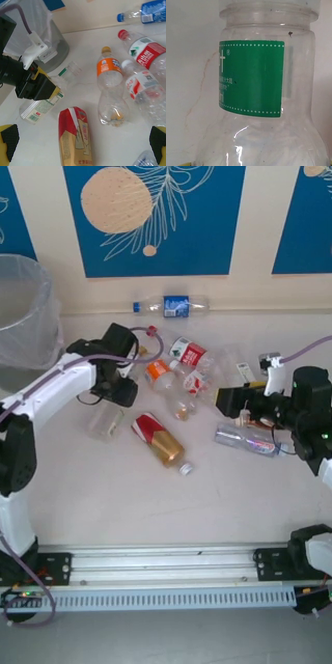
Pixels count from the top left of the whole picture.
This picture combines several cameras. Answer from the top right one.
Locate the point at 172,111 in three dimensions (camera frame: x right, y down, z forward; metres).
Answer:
(-0.070, 0.026, 0.188)

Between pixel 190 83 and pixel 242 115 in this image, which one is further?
pixel 190 83

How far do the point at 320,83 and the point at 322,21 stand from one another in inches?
1.98

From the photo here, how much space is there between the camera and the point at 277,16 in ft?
0.248

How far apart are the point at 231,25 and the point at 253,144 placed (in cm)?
4.6

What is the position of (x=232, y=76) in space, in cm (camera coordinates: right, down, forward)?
(-0.6, -0.2, 7.7)

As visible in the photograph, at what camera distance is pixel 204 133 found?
185 millimetres

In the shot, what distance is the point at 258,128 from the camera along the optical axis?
74 mm

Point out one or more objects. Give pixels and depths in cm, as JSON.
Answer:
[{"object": "green-label bottle", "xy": [256, 131], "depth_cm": 7.3}]

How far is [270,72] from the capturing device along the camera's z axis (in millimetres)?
72

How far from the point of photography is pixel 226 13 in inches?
3.25

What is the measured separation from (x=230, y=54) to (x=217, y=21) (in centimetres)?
10.9

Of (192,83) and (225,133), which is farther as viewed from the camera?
(192,83)

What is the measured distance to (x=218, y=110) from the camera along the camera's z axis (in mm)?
182

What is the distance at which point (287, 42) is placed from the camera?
0.241 feet

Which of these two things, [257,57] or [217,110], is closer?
[257,57]

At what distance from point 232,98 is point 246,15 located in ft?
0.101

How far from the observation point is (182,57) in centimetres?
18.2
